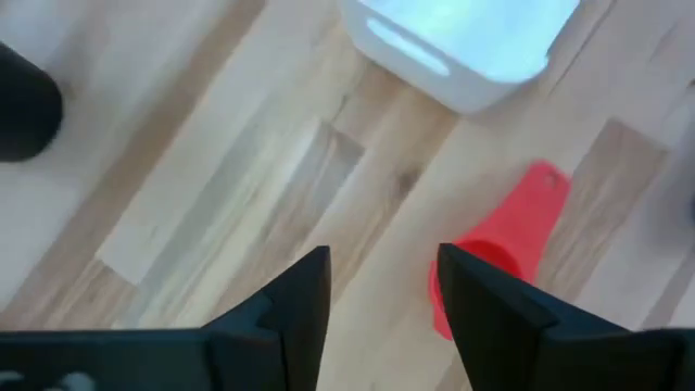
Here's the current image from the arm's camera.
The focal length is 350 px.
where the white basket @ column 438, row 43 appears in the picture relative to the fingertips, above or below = above
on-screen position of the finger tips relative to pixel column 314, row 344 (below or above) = above
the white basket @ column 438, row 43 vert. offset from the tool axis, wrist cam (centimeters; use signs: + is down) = -7.0
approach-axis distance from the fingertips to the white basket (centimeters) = 11.0
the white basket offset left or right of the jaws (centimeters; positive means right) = 3.7
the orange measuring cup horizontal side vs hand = right
